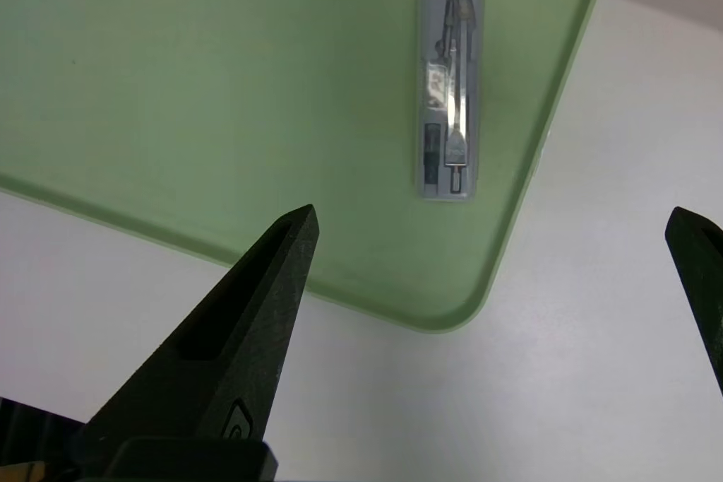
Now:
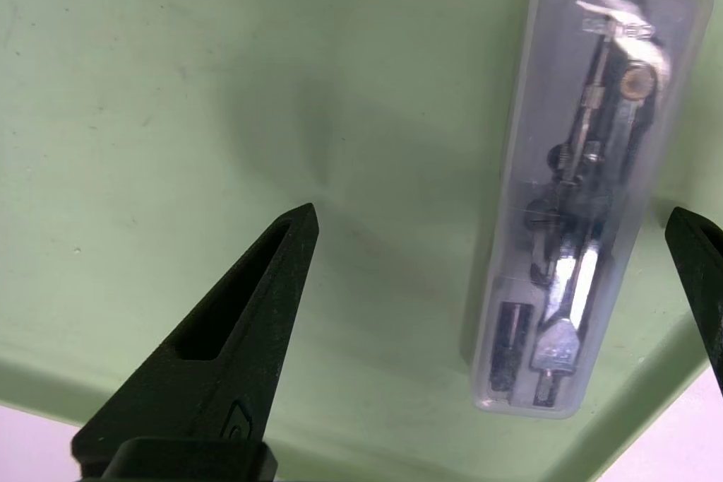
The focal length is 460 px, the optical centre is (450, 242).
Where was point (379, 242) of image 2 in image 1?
[365, 110]
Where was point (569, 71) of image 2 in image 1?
[438, 11]
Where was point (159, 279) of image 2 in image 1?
[249, 145]
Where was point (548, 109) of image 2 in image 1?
[432, 26]
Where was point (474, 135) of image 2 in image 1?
[407, 51]
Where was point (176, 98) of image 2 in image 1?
[276, 44]
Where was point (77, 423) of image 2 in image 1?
[182, 245]
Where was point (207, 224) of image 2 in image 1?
[280, 108]
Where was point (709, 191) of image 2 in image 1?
[516, 70]
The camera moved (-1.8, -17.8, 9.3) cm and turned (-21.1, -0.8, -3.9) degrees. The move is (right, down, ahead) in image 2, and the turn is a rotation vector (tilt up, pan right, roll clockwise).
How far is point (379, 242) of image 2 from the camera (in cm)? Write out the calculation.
Match in image 1: (365, 110)
Lens distortion: small
Corrected for the turn = (365, 110) rotated by (21.1, 0.8, 3.9) degrees = (372, -112)
Disparity in y = -112 - 242 = -354 px
Pixels from centre = -112 - 242 = -354 px
Depth = (focal length * move down - pixels from centre * move ahead) / disparity = (460 * (-17.8) - (-354) * 9.3) / (-354) = (-8188 - (-3292.2)) / (-354) = -4895.8 / (-354) = 13.8 cm
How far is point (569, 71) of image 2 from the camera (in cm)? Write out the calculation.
Match in image 1: (438, 11)
Lens distortion: small
Corrected for the turn = (438, 11) rotated by (21.1, 0.8, 3.9) degrees = (470, -265)
Disparity in y = -265 - 71 = -336 px
Pixels from centre = -265 - 242 = -507 px
Depth = (focal length * move down - pixels from centre * move ahead) / disparity = (460 * (-17.8) - (-507) * 9.3) / (-336) = (-8188 - (-4715.1)) / (-336) = -3472.9 / (-336) = 10.3 cm
